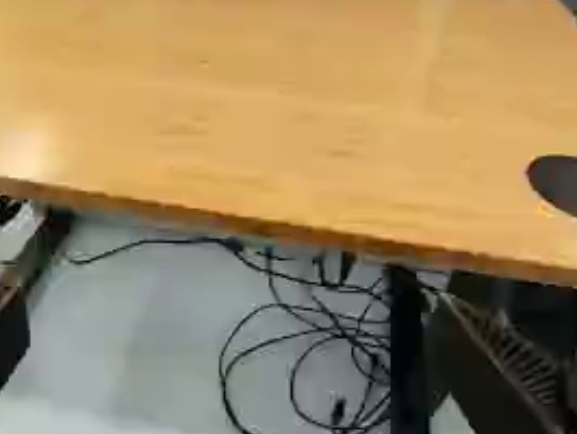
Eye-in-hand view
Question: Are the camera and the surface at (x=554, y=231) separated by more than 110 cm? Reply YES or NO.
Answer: NO

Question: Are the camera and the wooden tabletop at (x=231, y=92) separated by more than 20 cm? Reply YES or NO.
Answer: YES

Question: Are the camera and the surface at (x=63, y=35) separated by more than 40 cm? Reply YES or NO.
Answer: YES

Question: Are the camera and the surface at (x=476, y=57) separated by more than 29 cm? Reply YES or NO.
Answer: YES

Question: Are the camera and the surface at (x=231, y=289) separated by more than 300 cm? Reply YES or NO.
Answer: NO

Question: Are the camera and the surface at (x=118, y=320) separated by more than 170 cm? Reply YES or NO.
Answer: NO

